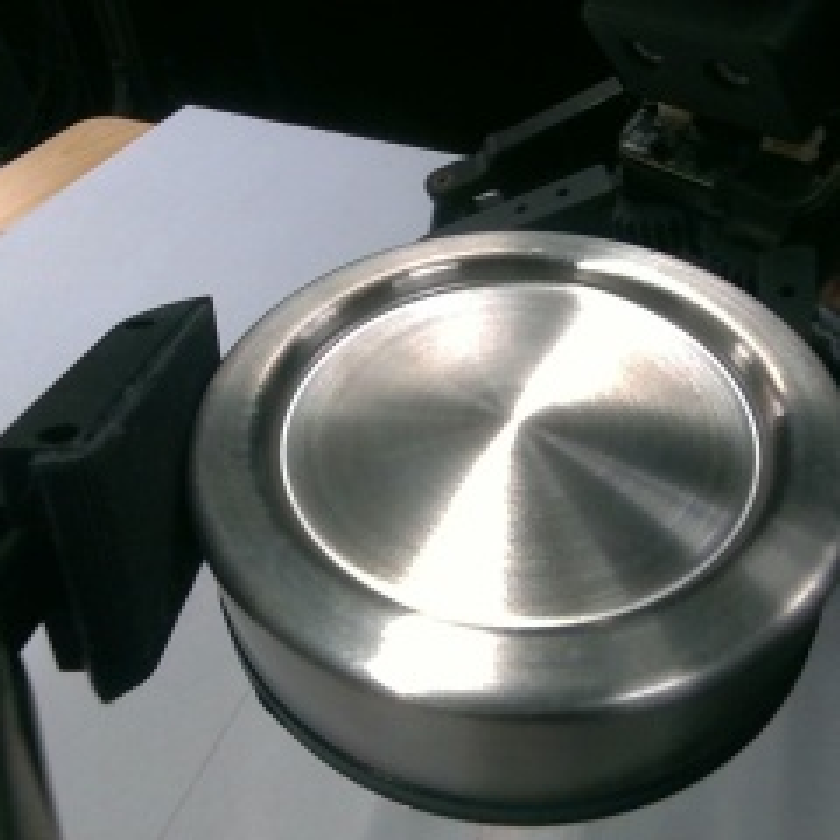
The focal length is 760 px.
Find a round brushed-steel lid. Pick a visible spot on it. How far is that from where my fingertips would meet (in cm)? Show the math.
Where the fingertips would meet: pixel (495, 387), depth ≈ 10.8 cm
Round brushed-steel lid: pixel (526, 439), depth ≈ 9.0 cm
Forward = object depth - fingertip depth = 9.0 - 10.8 = -1.8 cm
Right of the fingertips ≈ 0.3 cm
Down from the fingertips ≈ 0.7 cm
Straight-line distance = √(forward² + right² + down²) = √((-1.8)² + 0.3² + 0.7²) = 2.0 cm
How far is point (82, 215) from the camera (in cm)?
48.4
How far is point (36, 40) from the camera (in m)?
1.531
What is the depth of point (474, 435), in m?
0.091
